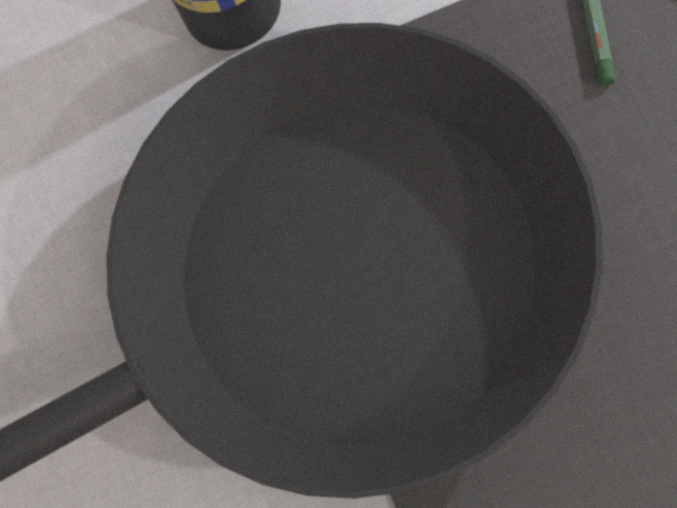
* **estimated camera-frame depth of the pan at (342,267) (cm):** 45.8
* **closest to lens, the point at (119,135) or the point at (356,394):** point at (356,394)
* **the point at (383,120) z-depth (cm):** 48.1
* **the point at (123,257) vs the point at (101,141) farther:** point at (101,141)
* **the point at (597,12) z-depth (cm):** 47.9
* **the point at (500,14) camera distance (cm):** 49.6
